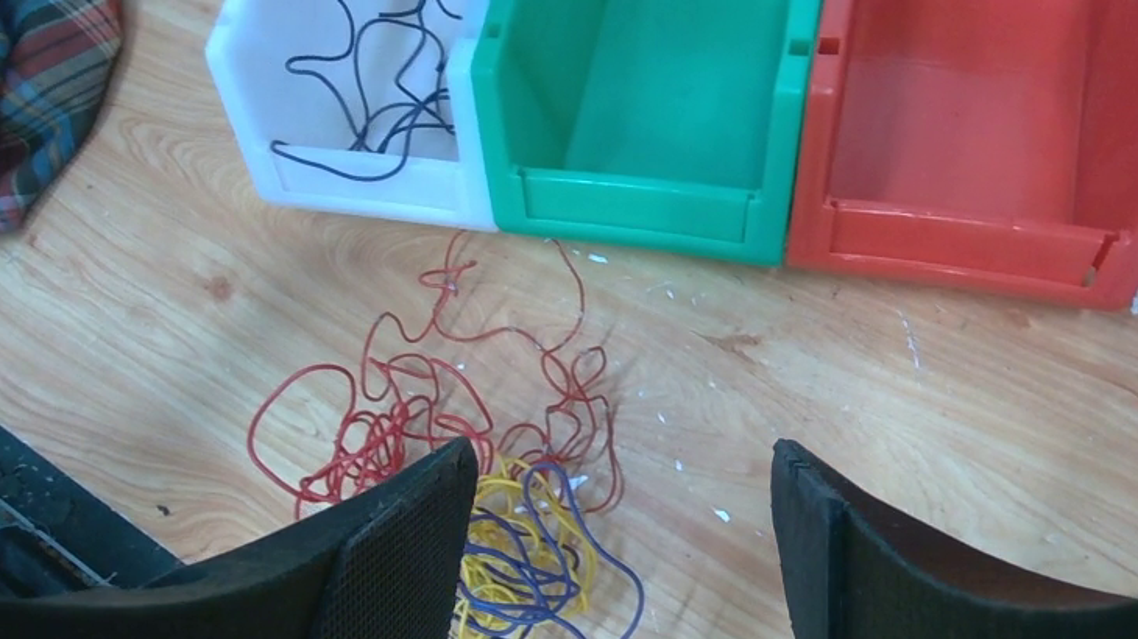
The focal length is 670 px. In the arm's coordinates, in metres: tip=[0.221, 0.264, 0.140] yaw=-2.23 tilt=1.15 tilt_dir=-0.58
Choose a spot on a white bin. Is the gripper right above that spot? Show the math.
White bin: at (284, 108)
Spot straight below the gripper: (693, 505)
Gap right in the image ~ -0.180 m
Gap up in the image ~ 0.177 m
Image right, in the arm's axes = (cos(yaw), sin(yaw)) = (cos(-2.23), sin(-2.23)) = (-0.612, -0.790)
Image up, in the arm's axes = (-sin(yaw), cos(yaw)) = (0.790, -0.612)
Move = gap right * image right + gap up * image up = -0.180 * (-0.612, -0.790) + 0.177 * (0.790, -0.612) = (0.250, 0.034) m
New position = tip + move = (0.221, 0.264) + (0.250, 0.034) = (0.471, 0.298) m
Length of the move = sqrt(0.250**2 + 0.034**2) = 0.252 m
Lined up (within 0.02 m)? 0.252 >= 0.02, so no
